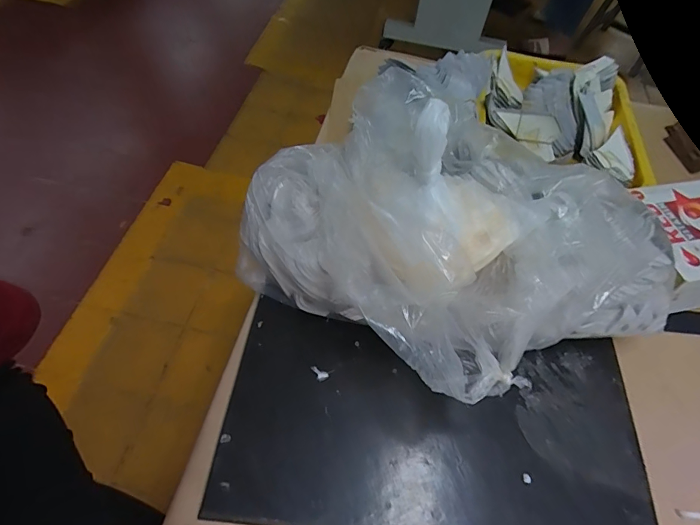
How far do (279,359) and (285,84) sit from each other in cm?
119.5

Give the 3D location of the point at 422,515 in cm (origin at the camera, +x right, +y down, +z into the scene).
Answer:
(4.7, 16.6, 27.1)

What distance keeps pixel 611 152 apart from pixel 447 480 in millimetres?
384

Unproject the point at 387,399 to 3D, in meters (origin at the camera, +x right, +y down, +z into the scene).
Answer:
(0.028, 0.104, 0.314)

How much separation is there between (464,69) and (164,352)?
0.959 meters

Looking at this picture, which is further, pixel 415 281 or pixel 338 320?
pixel 338 320

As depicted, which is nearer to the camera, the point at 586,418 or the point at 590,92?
the point at 586,418

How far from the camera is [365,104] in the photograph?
1.040 feet

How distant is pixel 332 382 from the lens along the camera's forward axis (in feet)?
1.041

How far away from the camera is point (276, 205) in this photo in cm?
32.2

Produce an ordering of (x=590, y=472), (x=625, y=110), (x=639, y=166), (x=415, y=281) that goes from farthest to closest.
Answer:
(x=625, y=110)
(x=639, y=166)
(x=590, y=472)
(x=415, y=281)

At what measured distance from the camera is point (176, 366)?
3.358ft

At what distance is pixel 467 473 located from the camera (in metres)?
0.290

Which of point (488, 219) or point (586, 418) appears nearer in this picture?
point (488, 219)

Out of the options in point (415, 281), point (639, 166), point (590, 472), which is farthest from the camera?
point (639, 166)

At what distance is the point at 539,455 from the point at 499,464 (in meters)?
0.031

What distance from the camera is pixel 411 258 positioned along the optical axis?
0.792 ft

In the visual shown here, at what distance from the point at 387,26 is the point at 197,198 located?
97.3 cm

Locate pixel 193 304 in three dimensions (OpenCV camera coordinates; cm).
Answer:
(-42.4, 11.3, 111.9)

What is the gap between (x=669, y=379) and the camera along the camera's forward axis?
351 millimetres

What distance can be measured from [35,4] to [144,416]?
142.5 centimetres

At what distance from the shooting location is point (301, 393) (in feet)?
1.029

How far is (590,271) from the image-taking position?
0.251 metres
